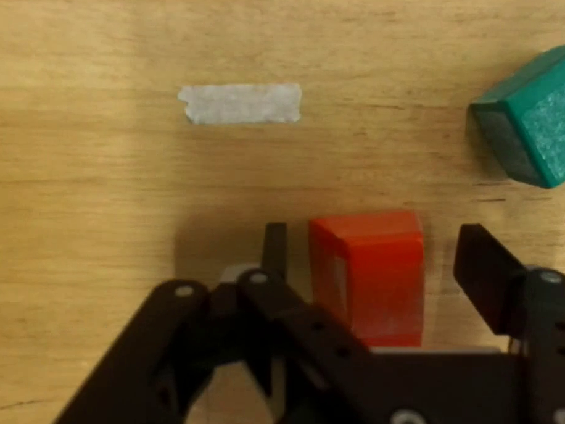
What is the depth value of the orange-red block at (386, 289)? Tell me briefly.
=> I'd estimate 13.6 centimeters.
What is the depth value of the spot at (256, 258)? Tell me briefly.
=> I'd estimate 16.7 centimeters.
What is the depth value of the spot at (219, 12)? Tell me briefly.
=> I'd estimate 14.9 centimeters.
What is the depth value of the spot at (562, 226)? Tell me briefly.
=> I'd estimate 16.8 centimeters.
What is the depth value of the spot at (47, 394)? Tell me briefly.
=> I'd estimate 17.5 centimeters.
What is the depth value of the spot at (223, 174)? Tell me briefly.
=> I'd estimate 16.0 centimeters.
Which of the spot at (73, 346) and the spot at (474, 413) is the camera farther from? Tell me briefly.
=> The spot at (73, 346), I'd say.
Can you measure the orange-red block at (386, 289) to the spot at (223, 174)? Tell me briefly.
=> Best guess: 6.8 centimeters.
